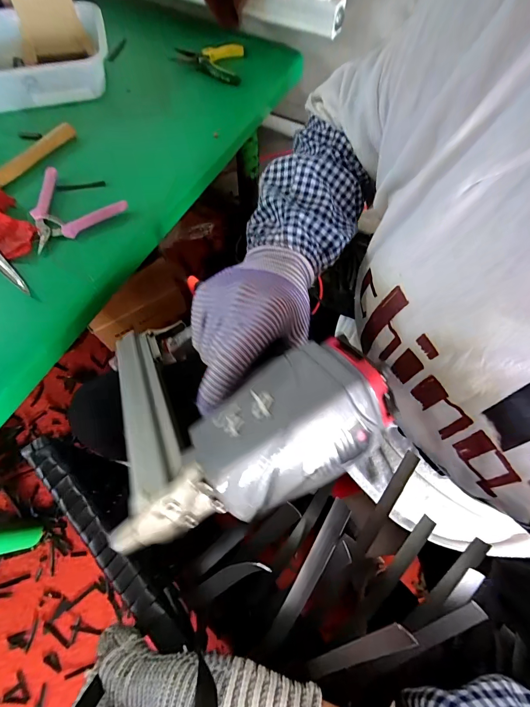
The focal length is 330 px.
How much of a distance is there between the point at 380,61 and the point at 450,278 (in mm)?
196

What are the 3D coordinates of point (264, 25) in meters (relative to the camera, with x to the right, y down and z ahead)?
(0.000, -0.617, 0.624)

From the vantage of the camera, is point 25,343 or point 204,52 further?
point 204,52

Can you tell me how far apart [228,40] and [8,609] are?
1218mm

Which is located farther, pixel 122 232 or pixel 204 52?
pixel 204 52

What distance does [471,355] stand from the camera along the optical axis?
210mm

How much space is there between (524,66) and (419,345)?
0.528ft

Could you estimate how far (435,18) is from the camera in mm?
221

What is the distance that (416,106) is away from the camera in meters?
0.242

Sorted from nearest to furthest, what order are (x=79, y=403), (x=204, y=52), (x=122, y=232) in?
(x=79, y=403), (x=122, y=232), (x=204, y=52)

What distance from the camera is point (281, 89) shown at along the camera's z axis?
645 millimetres

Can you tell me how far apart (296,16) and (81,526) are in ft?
2.730

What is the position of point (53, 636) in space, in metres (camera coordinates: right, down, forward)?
(-0.424, 0.567, 0.665)

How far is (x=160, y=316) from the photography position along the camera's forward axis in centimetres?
91.6

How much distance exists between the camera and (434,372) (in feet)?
0.793

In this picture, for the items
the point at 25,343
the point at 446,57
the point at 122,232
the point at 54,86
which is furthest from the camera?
the point at 54,86

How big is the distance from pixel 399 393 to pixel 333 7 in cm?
71.0

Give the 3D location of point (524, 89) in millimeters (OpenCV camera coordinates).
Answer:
(137, -139, 175)

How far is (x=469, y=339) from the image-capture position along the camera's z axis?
212mm

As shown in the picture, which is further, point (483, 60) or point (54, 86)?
point (54, 86)

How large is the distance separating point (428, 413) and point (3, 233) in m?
0.585

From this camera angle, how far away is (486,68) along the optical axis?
0.189 metres

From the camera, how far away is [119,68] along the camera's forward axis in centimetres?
57.8
